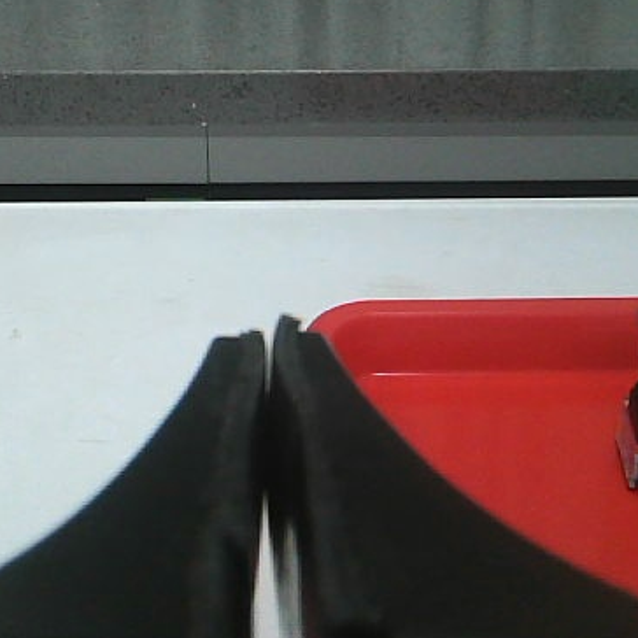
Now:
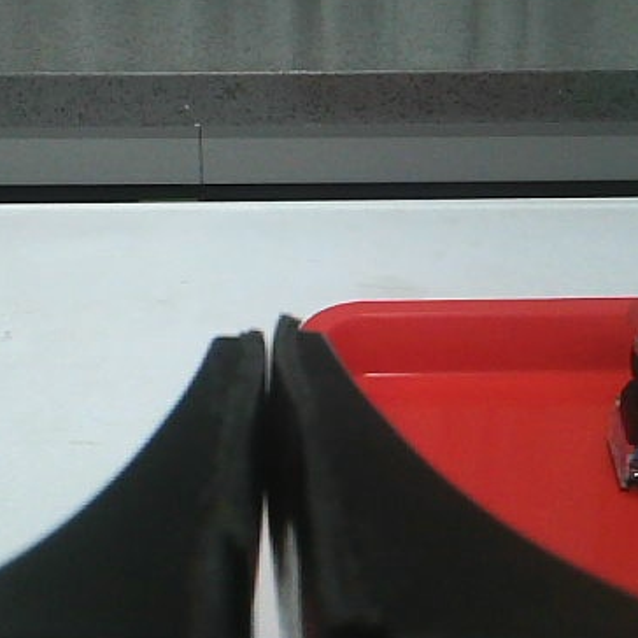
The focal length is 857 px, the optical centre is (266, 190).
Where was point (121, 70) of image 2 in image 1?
[129, 69]
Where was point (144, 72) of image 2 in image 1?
[151, 71]
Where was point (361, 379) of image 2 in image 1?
[366, 379]
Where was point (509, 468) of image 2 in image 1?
[517, 468]
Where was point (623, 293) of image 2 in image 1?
[630, 293]
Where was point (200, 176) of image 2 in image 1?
[207, 175]
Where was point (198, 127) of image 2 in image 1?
[205, 125]
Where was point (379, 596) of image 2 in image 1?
on the gripper
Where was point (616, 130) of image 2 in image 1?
[623, 130]
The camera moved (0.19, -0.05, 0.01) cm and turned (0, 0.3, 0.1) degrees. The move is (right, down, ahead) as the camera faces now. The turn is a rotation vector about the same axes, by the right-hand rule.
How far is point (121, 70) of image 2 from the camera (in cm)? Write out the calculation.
Same point in image 1: (129, 69)
Lens distortion: small
With the camera's turn undone = (129, 69) rotated by (0, -0.3, -0.1) degrees = (124, 69)
Disparity in x = 124 - 121 = 3 px, too small to triangulate
Depth ≈ 60.2 cm
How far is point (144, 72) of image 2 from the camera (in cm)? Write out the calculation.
Same point in image 1: (151, 71)
Lens distortion: small
With the camera's turn undone = (151, 71) rotated by (0, -0.3, -0.1) degrees = (146, 71)
Disparity in x = 146 - 144 = 2 px, too small to triangulate
Depth ≈ 59.7 cm
